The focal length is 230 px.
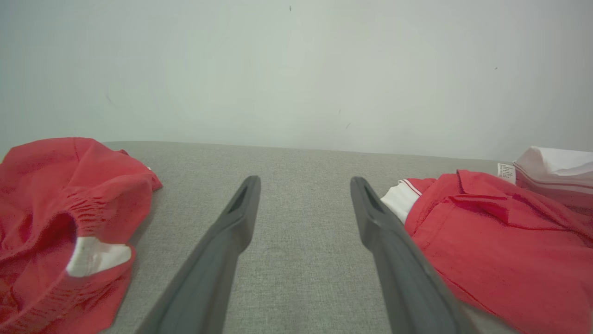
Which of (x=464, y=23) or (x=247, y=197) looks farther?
(x=464, y=23)

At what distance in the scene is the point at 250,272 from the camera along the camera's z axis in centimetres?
19.9

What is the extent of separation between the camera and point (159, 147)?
15.55 inches

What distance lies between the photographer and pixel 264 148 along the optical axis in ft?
1.405

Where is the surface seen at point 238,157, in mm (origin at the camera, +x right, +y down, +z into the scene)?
(-99, -31, 377)

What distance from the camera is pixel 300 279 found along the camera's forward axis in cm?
20.0

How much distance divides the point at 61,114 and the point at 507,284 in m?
0.870

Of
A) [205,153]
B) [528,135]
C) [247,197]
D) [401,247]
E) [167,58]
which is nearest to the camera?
[401,247]

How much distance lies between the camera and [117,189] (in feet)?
0.563

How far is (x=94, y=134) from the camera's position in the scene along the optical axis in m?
0.554

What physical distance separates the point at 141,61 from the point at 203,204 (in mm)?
436

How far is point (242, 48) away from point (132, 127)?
0.343 m

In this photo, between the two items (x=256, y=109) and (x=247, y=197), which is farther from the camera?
(x=256, y=109)

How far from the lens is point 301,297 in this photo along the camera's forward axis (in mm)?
187

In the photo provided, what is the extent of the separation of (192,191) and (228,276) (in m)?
0.242

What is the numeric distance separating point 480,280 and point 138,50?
27.31 inches

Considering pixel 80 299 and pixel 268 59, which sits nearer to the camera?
pixel 80 299

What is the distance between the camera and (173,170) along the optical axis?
1.065 ft

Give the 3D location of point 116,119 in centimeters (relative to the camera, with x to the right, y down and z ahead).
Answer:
(-45.0, -14.1, 54.5)

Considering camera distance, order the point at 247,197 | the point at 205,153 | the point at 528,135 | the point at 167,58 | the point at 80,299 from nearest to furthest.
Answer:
the point at 247,197 < the point at 80,299 < the point at 205,153 < the point at 167,58 < the point at 528,135

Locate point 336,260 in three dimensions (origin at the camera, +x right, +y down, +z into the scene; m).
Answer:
(0.038, 0.081, 0.218)

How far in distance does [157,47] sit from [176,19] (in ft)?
0.238

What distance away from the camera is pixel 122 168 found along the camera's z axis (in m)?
0.230
